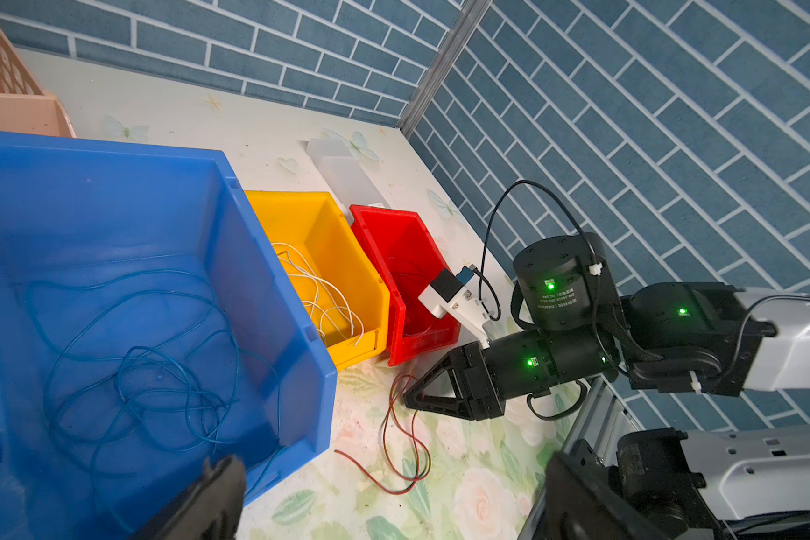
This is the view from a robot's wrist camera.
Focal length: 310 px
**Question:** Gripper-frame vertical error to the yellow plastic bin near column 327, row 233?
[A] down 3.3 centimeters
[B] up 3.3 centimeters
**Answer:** A

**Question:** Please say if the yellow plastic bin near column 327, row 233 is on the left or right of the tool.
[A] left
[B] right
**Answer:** A

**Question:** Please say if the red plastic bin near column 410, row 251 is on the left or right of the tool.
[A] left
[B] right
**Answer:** B

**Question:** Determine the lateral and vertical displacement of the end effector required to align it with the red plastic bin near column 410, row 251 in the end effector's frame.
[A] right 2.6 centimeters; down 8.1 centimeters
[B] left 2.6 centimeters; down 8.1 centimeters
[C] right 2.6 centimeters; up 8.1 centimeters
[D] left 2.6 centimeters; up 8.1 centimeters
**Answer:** A

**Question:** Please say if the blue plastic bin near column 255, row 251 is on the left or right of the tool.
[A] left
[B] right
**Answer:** A

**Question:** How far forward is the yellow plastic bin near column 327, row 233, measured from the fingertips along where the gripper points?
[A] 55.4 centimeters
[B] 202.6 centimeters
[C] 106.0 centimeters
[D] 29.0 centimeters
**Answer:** D

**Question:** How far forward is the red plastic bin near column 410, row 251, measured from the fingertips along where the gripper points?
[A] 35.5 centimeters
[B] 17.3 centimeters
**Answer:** A

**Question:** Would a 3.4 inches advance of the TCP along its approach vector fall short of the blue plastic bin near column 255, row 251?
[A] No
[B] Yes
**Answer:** B

